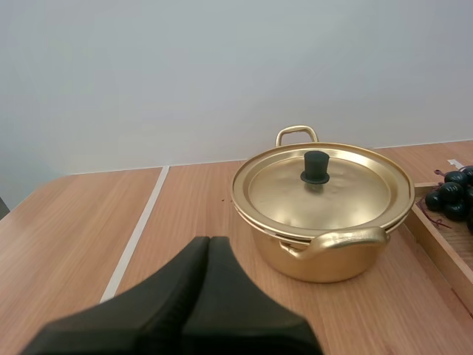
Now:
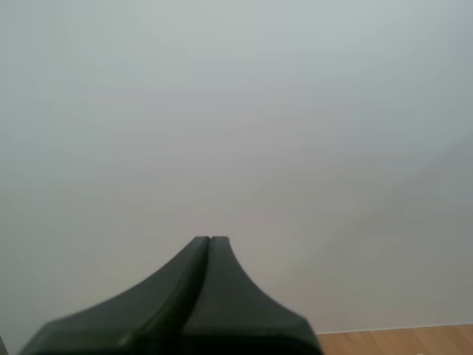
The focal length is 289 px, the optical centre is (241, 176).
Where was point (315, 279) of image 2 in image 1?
[331, 80]
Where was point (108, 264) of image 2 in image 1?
[74, 63]
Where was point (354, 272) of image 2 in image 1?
[381, 69]
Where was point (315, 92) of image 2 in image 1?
out of view
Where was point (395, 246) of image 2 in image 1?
[440, 27]
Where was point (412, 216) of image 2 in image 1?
out of view
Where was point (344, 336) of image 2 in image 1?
hidden
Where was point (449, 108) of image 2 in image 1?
out of view
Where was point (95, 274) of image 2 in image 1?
[62, 79]
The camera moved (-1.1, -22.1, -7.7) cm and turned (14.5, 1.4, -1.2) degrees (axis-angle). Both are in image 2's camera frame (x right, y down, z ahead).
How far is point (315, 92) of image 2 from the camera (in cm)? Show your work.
In image 1: out of view, so can't triangulate
Depth: about 42.9 cm
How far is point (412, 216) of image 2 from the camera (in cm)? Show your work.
In image 1: out of view, so can't triangulate
Depth: about 49.8 cm
